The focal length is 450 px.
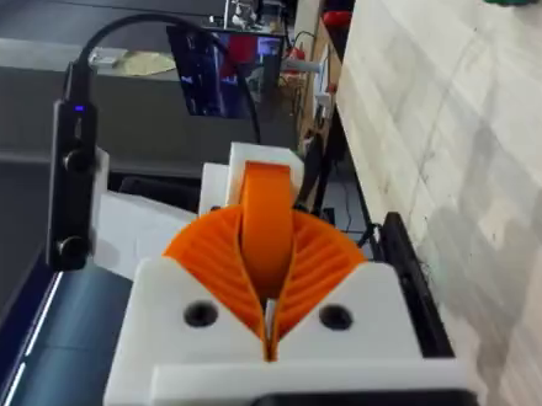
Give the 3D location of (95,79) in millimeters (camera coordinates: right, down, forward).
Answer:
(-1171, -826, 2941)

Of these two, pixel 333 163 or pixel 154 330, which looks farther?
pixel 333 163

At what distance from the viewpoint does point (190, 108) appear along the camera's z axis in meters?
1.762

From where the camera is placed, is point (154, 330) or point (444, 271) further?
point (444, 271)

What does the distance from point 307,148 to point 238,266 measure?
1.585 m

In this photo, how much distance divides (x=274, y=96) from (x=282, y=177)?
1515 mm

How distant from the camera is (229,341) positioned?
10.6 centimetres

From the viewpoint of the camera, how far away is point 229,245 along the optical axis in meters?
0.140

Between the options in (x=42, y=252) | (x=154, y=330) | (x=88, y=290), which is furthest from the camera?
(x=88, y=290)

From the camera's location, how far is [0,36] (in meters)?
3.810

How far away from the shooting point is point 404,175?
470mm

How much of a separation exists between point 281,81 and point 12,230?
2.035m

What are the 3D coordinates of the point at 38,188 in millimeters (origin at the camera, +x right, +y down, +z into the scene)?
(-1658, -101, 3153)

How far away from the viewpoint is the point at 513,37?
29.2cm

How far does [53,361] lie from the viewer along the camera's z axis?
326.2 cm

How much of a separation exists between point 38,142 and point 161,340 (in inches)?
135.29

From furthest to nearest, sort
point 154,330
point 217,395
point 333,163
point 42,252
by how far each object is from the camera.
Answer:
point 42,252
point 333,163
point 154,330
point 217,395

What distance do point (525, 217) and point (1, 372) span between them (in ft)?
9.765

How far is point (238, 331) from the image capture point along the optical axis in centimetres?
10.9

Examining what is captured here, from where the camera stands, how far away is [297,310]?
12.1 centimetres

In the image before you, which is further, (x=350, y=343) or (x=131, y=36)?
(x=131, y=36)

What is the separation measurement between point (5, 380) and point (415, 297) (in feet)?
9.453

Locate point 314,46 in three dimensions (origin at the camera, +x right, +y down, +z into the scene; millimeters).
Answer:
(183, -664, 1893)
